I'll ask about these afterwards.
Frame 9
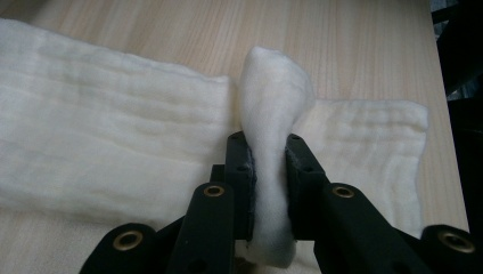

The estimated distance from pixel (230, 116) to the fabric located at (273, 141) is 21 millimetres.
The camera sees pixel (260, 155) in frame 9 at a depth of 89 millimetres.
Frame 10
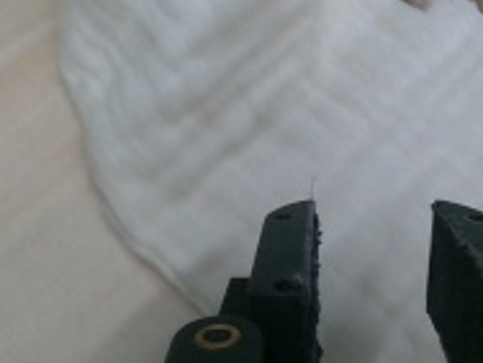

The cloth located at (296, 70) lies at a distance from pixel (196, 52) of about 29 millimetres.
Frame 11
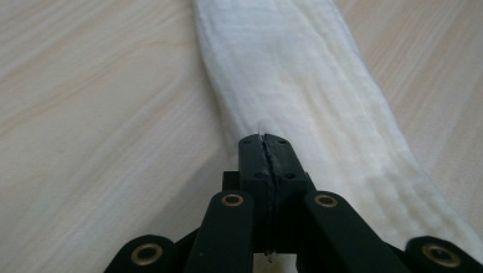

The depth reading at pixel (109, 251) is 103 millimetres.
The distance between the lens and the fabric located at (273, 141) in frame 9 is 91 millimetres.
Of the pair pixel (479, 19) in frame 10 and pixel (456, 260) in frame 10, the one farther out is pixel (479, 19) in frame 10.
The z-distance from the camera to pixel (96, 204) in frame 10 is 146 millimetres.
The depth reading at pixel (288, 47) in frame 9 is 148 millimetres.
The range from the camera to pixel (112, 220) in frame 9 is 99 millimetres.
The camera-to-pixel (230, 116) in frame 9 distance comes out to 100 millimetres.
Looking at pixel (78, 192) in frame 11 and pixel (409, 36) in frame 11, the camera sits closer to pixel (78, 192) in frame 11.
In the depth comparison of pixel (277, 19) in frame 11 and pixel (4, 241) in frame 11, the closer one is pixel (4, 241) in frame 11.
